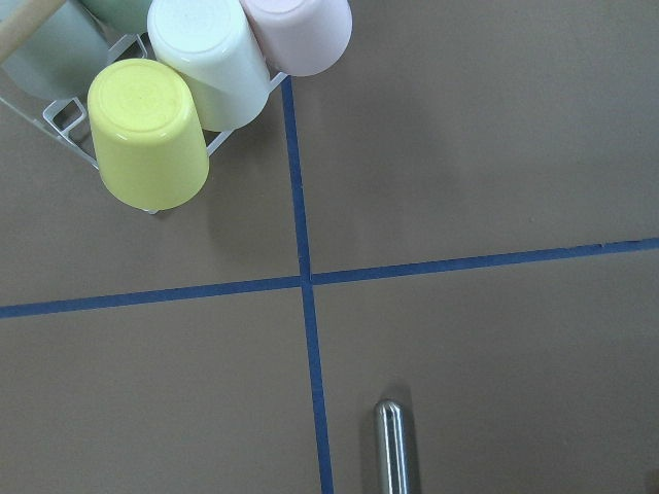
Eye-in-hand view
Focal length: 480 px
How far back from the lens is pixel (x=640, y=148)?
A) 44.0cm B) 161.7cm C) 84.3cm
A)
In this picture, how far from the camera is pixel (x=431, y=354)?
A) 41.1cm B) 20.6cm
A)
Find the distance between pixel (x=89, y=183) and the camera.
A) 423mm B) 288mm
A)
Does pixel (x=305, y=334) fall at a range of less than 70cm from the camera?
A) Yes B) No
A)
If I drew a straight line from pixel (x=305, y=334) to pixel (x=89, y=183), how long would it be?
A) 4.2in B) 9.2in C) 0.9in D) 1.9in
B)
